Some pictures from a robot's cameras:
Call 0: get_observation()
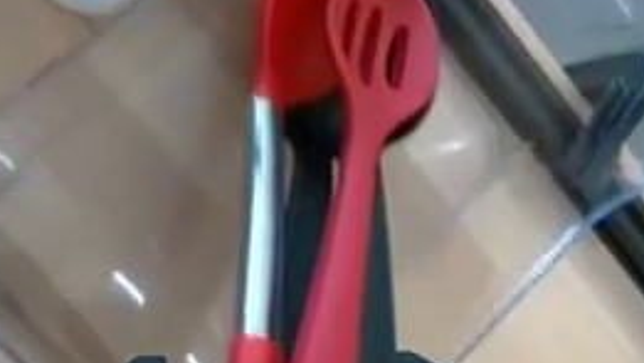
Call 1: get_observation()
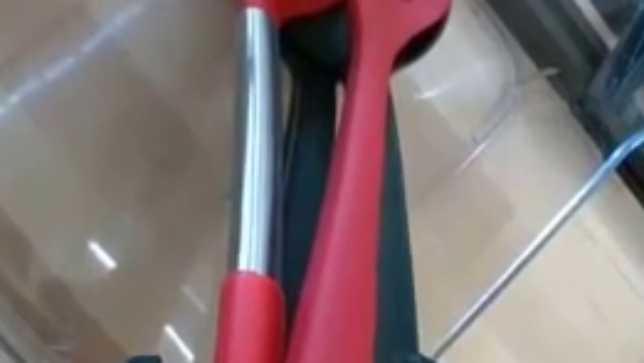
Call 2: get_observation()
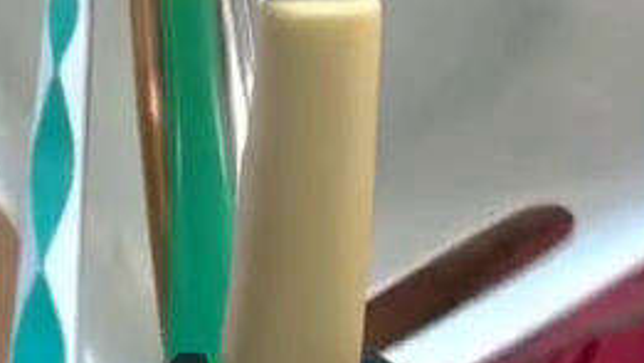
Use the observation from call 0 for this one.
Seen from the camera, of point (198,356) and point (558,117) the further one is point (558,117).
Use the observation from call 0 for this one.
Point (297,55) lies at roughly 33 centimetres from the camera.
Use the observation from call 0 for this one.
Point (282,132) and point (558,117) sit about 16 centimetres from each other.
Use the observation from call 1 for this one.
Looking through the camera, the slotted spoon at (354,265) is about 22 centimetres away.
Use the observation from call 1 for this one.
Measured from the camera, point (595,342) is 37 centimetres away.
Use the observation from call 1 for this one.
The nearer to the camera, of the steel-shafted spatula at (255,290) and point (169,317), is the steel-shafted spatula at (255,290).
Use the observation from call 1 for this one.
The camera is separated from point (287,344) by 20 centimetres.
